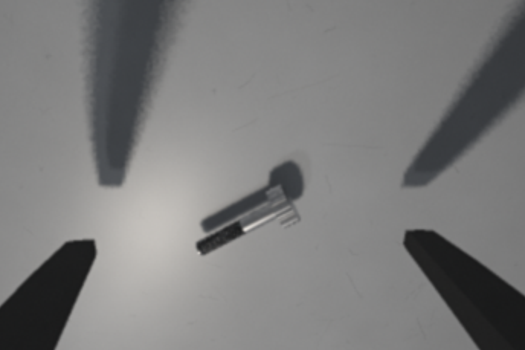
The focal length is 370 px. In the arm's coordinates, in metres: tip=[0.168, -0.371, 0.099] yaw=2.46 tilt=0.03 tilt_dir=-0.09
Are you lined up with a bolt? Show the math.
Bolt: at (254, 220)
Spot straight below the gripper: (250, 226)
Error right in the picture: about 0.002 m
Error up in the picture: about 0.003 m
Picture right, in the arm's axes = (cos(yaw), sin(yaw)) = (cos(2.46), sin(2.46)) = (-0.777, 0.630)
Picture up, in the arm's axes = (-sin(yaw), cos(yaw)) = (-0.630, -0.777)
Move = error right * picture right + error up * picture up = 0.002 * (-0.777, 0.630) + 0.003 * (-0.630, -0.777) = (-0.003, -0.001) m
Target = tip + move = (0.168, -0.371) + (-0.003, -0.001) = (0.165, -0.372) m
Length of the move = sqrt((-0.003)^2 + (-0.001)^2) = 0.003 m
Lined up (within 0.02 m)? 0.003 < 0.02, so yes
